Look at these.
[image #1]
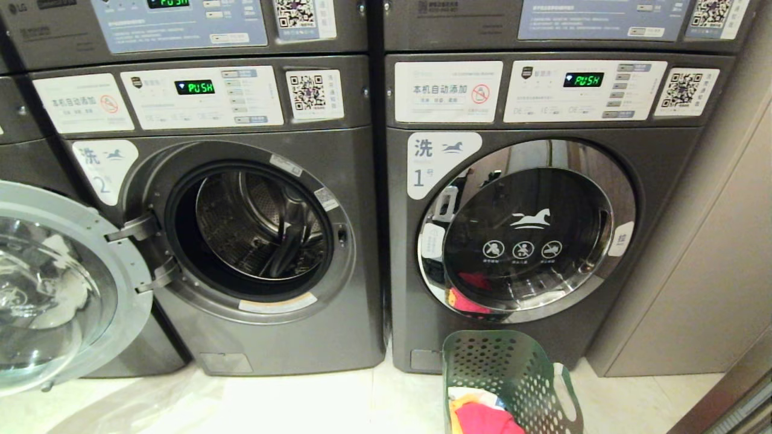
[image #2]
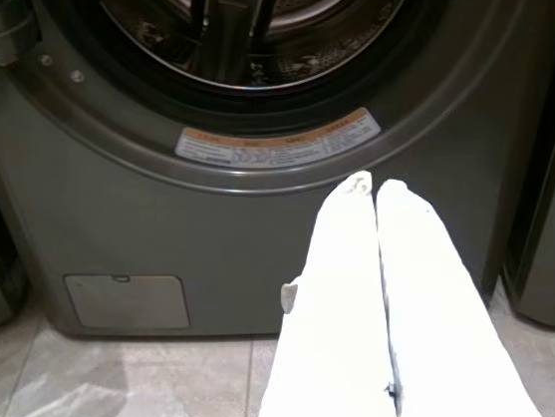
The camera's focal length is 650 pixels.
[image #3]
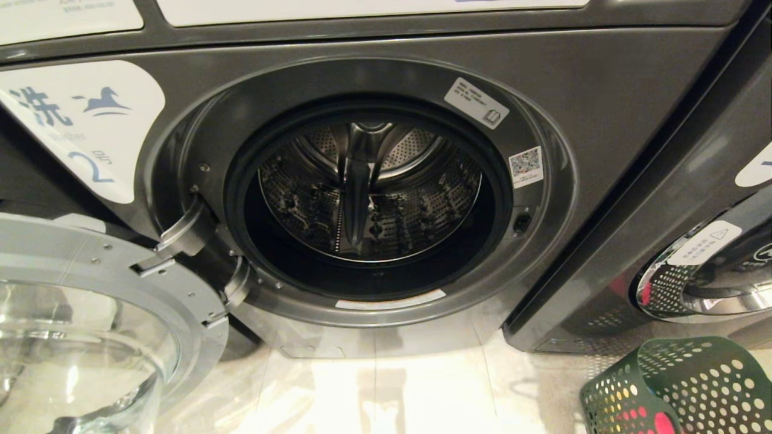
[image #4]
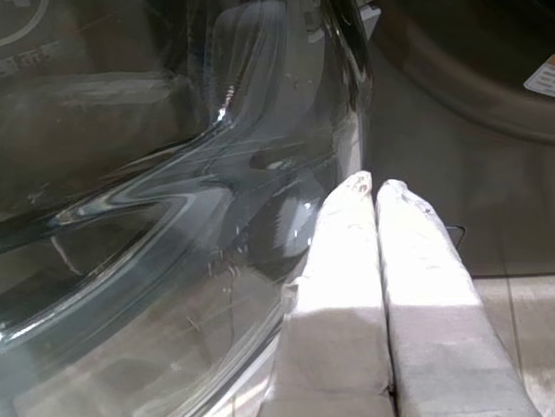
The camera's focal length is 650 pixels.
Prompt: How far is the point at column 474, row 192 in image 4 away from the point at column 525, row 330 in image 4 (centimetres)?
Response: 24.6 cm.

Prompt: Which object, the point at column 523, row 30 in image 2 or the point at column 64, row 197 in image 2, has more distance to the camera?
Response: The point at column 64, row 197 in image 2.

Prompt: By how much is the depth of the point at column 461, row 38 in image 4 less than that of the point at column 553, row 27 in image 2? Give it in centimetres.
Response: 20.0 cm.

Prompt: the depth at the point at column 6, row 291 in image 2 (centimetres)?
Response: 97.8 cm.

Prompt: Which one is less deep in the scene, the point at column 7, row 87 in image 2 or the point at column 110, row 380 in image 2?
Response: The point at column 7, row 87 in image 2.

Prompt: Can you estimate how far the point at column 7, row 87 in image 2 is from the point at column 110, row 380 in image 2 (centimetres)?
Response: 43.6 cm.

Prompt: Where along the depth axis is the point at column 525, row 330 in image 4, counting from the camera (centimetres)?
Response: 75.6 cm.

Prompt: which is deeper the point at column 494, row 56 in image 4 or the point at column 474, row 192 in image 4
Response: The point at column 474, row 192 in image 4.

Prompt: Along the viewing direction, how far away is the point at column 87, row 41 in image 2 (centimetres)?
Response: 70.9 cm.

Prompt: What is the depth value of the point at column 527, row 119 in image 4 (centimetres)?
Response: 53.0 cm.

